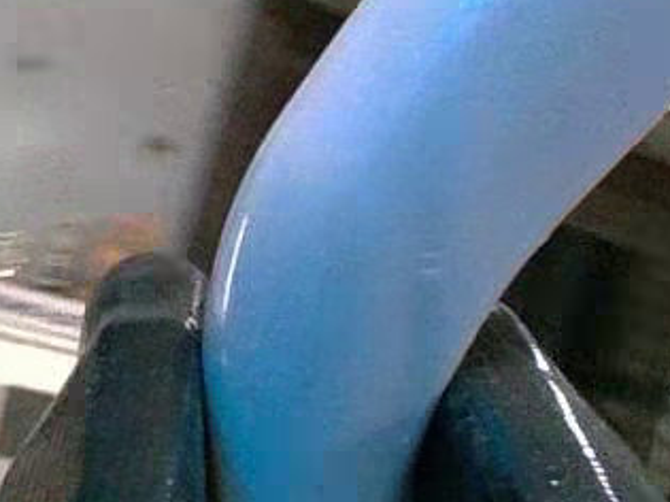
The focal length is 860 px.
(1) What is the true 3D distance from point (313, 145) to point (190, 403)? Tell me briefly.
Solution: About 2.3 centimetres, straight-line.
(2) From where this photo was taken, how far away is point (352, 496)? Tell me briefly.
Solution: Close to 7.1 centimetres.
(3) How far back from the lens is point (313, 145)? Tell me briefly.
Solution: 6.6 centimetres from the camera.
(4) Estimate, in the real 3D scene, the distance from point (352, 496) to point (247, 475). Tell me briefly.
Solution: Roughly 0.9 centimetres in a straight line.
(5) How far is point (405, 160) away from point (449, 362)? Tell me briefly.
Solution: Around 1.7 centimetres.
